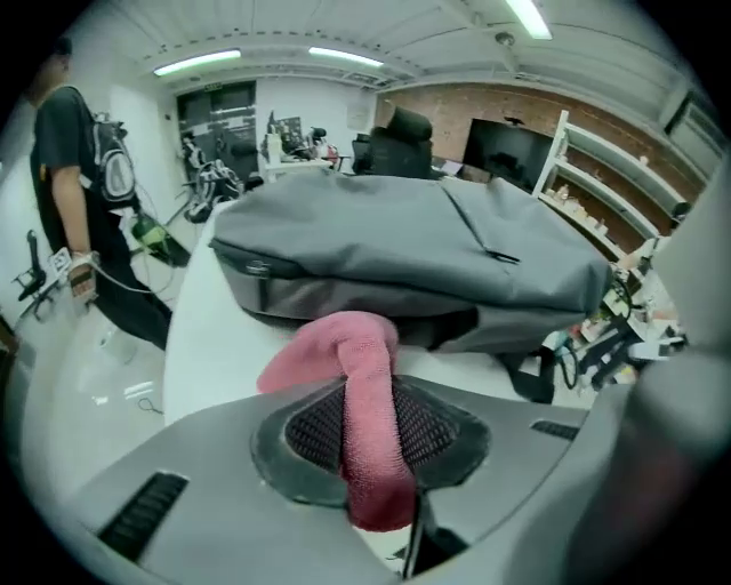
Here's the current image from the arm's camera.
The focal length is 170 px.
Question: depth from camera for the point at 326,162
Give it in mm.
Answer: 1438 mm

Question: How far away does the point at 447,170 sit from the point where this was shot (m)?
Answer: 2.427 m

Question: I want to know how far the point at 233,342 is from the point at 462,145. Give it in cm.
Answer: 384.1 cm

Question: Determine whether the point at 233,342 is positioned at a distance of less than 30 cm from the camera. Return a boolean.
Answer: true

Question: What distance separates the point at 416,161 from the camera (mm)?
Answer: 801 mm

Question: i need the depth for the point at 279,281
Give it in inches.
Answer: 5.9 in

